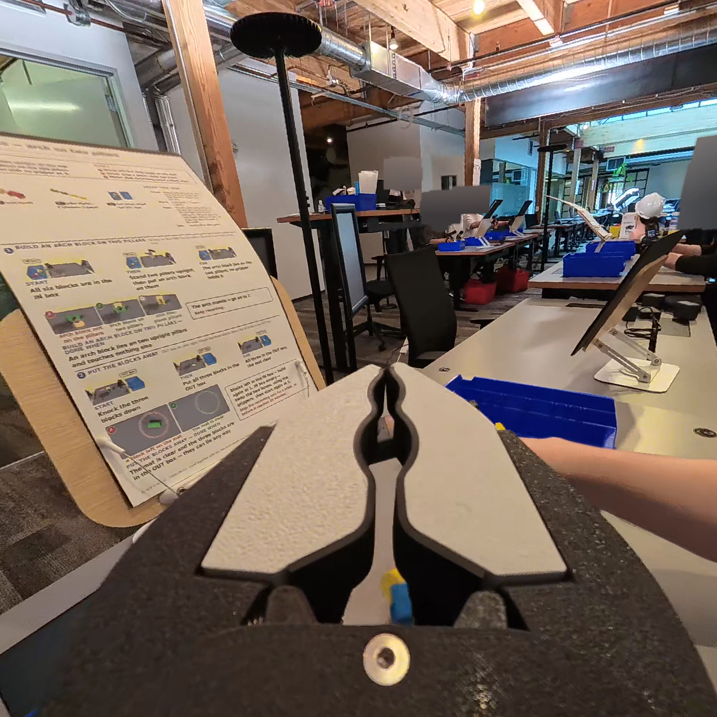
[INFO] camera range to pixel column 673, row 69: 4.78 m
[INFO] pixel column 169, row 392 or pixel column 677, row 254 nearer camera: pixel column 169, row 392
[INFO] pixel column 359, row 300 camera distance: 1.29 m
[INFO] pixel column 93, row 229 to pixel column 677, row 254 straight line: 2.48 m
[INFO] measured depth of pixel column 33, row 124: 3.60 m
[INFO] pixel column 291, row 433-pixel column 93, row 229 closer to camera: pixel column 291, row 433
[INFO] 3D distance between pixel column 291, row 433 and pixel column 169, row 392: 0.41 m
